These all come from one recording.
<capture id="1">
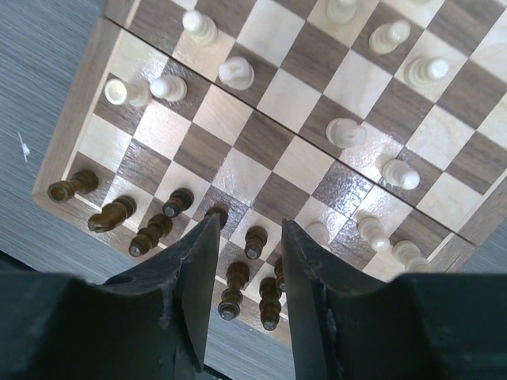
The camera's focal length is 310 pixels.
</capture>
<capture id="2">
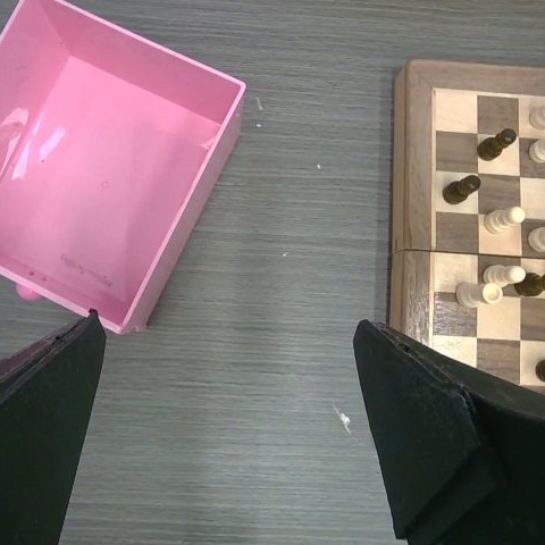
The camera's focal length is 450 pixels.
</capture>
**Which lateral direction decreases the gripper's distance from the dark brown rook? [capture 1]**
left

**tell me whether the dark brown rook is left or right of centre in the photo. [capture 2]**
right

